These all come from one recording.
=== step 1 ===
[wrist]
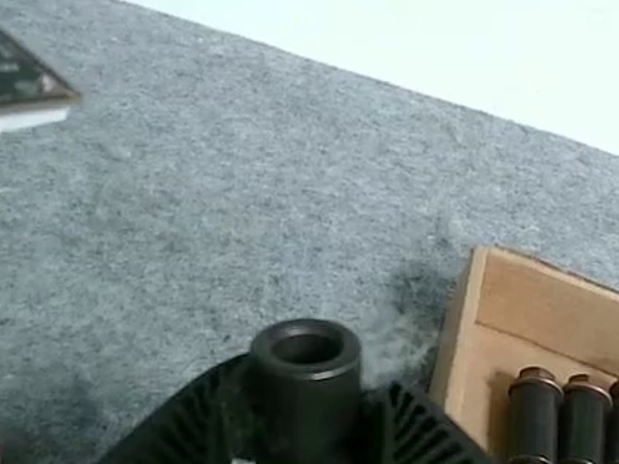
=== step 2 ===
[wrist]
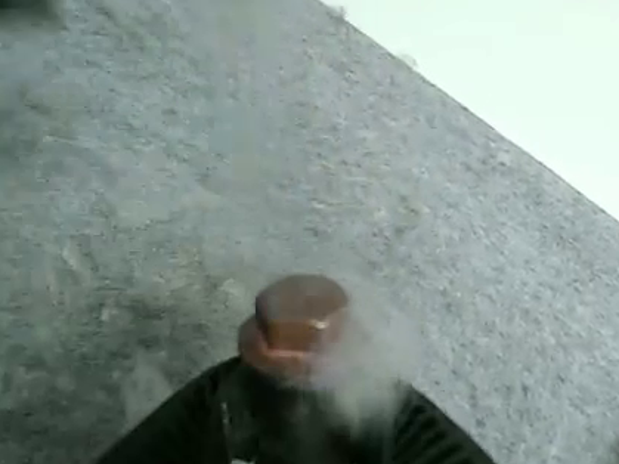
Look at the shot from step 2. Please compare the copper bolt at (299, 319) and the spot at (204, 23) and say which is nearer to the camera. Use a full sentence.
Of the copper bolt at (299, 319) and the spot at (204, 23), the camera is closer to the copper bolt at (299, 319).
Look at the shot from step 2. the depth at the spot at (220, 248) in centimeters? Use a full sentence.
The range from the camera to the spot at (220, 248) is 27.7 cm.
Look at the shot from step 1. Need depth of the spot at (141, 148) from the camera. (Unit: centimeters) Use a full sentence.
The spot at (141, 148) lies at roughly 33.0 cm from the camera.
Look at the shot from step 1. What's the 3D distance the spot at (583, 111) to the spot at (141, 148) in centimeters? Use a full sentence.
The straight-line distance between the spot at (583, 111) and the spot at (141, 148) is 28.7 cm.
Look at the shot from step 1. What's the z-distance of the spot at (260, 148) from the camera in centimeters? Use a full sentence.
The range from the camera to the spot at (260, 148) is 35.4 cm.
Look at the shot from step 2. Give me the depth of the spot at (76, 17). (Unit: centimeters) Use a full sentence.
The camera sees the spot at (76, 17) at a depth of 35.4 cm.
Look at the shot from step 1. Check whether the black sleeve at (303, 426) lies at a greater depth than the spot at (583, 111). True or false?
false
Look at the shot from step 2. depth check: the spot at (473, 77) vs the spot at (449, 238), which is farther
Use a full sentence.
Comparing how far the spot at (473, 77) and the spot at (449, 238) are from the camera, the farther is the spot at (473, 77).
